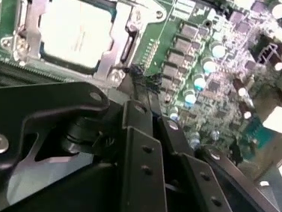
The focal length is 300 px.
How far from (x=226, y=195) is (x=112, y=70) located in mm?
129

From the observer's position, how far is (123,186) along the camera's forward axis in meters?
0.07

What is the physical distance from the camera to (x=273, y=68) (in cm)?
21.3

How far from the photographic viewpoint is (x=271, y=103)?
0.21 metres

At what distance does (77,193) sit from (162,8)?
0.477 ft

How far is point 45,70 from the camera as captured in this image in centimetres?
21.6

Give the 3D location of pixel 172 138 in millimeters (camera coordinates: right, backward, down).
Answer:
(12, -117, 13)

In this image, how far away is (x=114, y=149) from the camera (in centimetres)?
9.9

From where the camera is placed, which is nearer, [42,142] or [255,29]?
[42,142]

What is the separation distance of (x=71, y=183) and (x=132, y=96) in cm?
7.0

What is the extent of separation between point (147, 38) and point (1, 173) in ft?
0.50

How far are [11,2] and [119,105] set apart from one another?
12.0 centimetres

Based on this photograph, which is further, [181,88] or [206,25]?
[181,88]

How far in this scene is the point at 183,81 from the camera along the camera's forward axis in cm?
22.1

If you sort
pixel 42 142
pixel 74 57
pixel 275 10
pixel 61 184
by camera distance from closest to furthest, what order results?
pixel 61 184 < pixel 42 142 < pixel 275 10 < pixel 74 57

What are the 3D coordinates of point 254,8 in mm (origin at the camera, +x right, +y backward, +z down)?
(70, -189, -60)

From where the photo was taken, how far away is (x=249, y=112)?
0.22 m

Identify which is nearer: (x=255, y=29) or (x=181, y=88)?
(x=255, y=29)

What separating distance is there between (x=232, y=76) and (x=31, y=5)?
14.5 cm

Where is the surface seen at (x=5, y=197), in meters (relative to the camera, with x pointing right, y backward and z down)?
(-0.033, -0.070, 0.022)

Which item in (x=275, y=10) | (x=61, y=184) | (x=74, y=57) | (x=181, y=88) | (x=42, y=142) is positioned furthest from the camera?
(x=181, y=88)

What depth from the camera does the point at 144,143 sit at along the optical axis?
3.72 inches

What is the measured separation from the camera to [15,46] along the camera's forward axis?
0.20 meters
